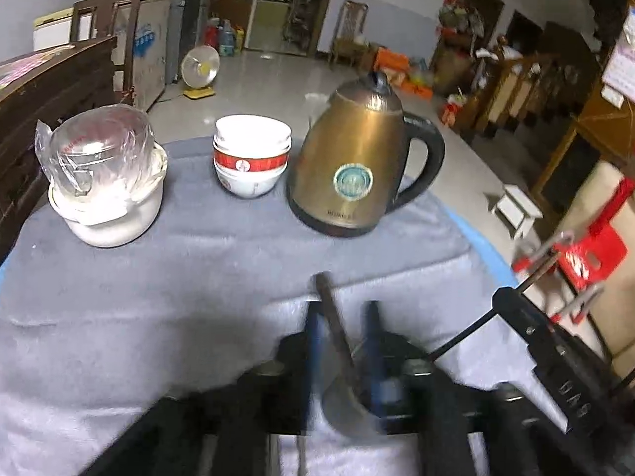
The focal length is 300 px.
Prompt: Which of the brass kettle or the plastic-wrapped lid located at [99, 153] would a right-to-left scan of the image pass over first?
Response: the brass kettle

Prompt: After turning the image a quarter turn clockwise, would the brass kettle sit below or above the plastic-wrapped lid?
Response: below

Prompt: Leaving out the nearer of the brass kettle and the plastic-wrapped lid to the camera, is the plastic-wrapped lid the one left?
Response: no

